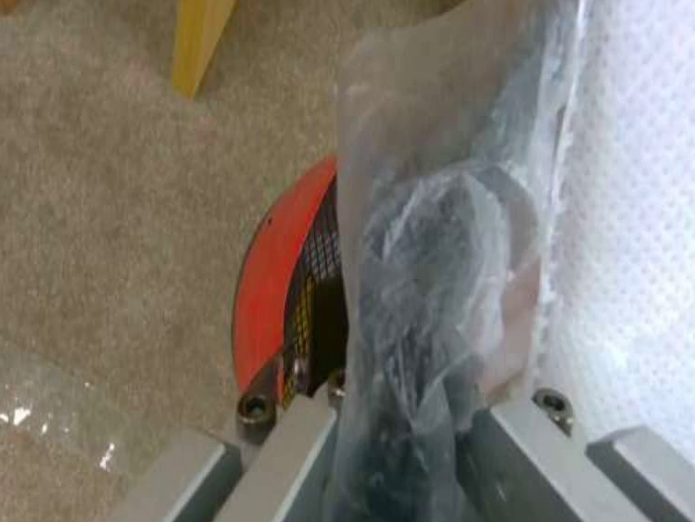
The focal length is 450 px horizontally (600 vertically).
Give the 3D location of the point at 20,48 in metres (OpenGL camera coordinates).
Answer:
(-0.285, 0.139, -0.382)

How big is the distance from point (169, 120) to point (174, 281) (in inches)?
4.68

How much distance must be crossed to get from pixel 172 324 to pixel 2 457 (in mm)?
136

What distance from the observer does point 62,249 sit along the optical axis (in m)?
0.356

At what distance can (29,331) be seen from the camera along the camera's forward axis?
33.2 cm

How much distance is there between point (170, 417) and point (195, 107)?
0.220 metres

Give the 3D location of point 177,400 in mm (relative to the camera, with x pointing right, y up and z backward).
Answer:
(-140, -85, -364)

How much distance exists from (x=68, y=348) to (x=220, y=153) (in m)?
0.184

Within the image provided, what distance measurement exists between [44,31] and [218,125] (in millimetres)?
162

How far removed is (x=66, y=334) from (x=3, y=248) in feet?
0.228

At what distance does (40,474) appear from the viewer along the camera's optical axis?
313 mm

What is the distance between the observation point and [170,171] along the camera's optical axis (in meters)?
0.409

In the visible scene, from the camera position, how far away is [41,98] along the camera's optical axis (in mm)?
378

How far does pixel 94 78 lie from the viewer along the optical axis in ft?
1.317

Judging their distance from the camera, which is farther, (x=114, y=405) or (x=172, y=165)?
(x=172, y=165)

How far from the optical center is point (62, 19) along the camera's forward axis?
403mm

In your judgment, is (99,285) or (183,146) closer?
(99,285)

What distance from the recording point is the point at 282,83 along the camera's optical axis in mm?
482

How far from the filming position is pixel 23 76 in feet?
1.236

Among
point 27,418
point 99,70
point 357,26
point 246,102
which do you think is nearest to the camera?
point 27,418

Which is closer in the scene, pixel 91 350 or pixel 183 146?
pixel 91 350

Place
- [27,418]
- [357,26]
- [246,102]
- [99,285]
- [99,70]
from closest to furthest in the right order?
[27,418] < [99,285] < [99,70] < [246,102] < [357,26]

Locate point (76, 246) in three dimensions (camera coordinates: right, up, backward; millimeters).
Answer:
(-222, 9, -361)
